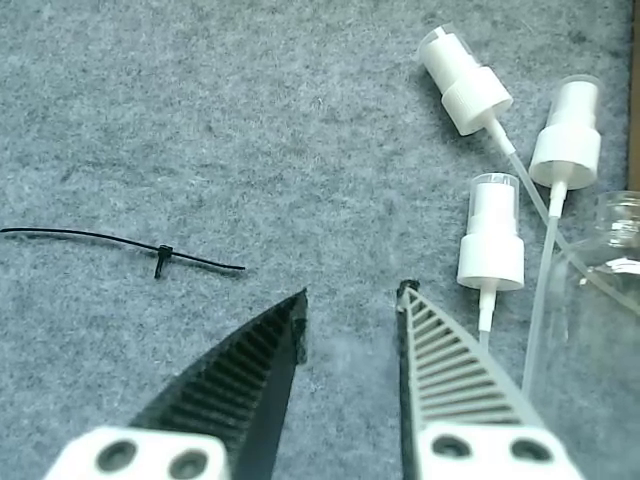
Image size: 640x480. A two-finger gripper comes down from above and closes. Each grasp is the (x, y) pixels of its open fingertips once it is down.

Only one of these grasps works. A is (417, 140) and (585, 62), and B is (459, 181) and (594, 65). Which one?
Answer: A

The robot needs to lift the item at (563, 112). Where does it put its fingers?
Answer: [[412, 117], [613, 99]]

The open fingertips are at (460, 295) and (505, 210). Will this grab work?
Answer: No

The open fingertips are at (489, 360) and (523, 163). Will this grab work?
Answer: No

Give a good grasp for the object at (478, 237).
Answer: [[427, 242], [545, 262]]

